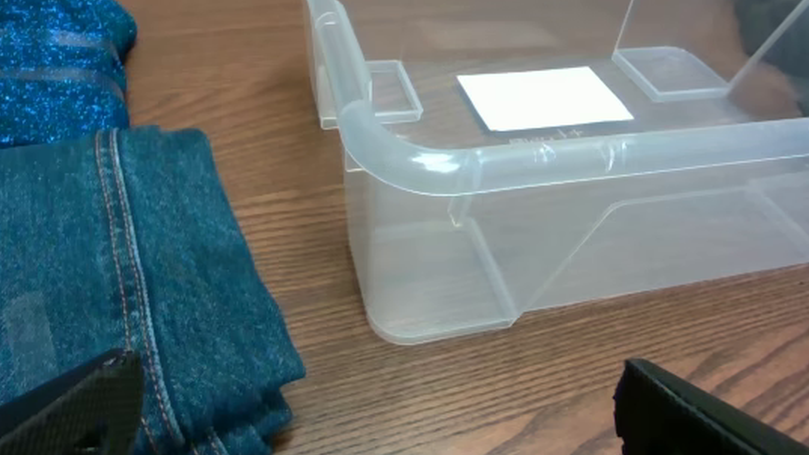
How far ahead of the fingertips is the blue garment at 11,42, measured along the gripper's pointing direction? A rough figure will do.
26 cm.
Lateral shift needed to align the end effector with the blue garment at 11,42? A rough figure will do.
Left by 24 cm.
